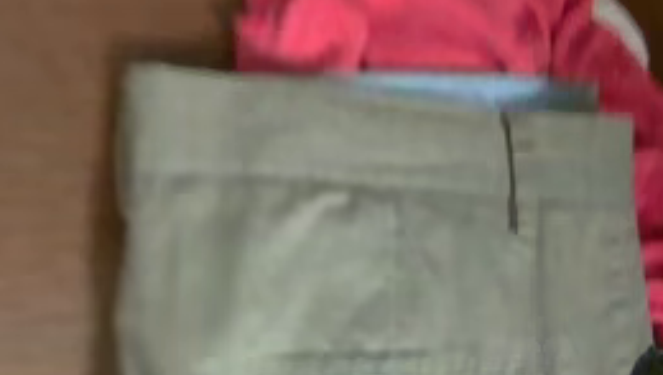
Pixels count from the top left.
Find the depth of the surface at (276, 332).
294 mm
Find the depth of the surface at (235, 205).
289 mm
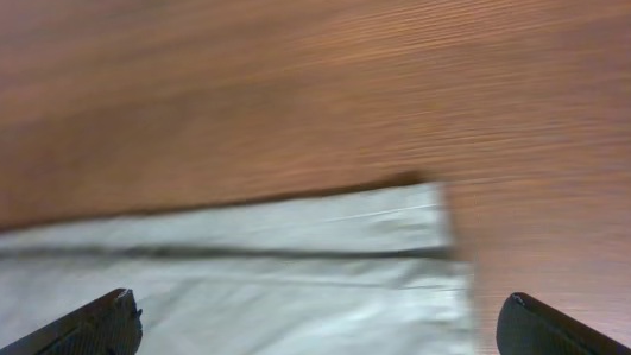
Find the depth of the surface at (153, 204).
297 mm
Find the depth of the surface at (98, 179).
311 mm
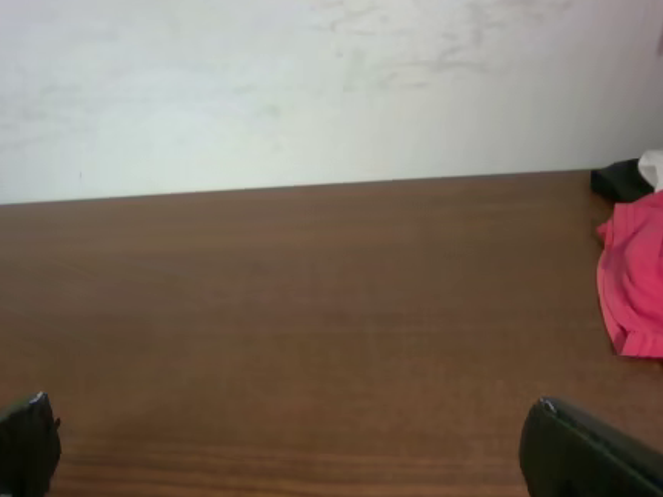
Find the depth of the surface at (460, 263).
462 mm
Find the depth of the surface at (45, 482).
88 mm
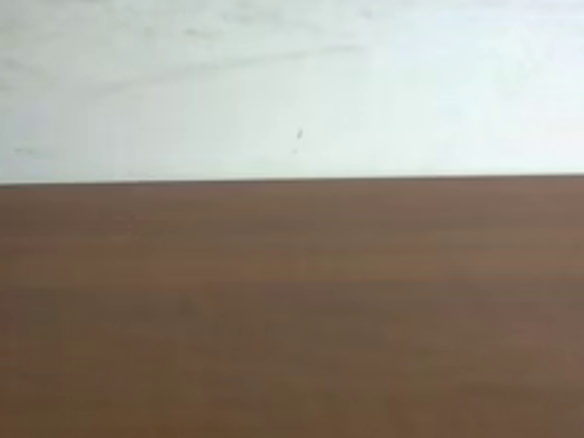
Find the depth of the surface at (319, 27).
627 mm
Find the depth of the surface at (118, 115).
625 mm
